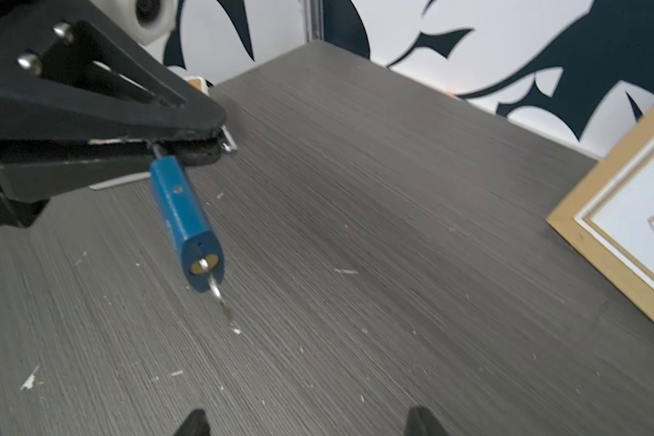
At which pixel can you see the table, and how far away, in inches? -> <376, 226>, 15.6 inches
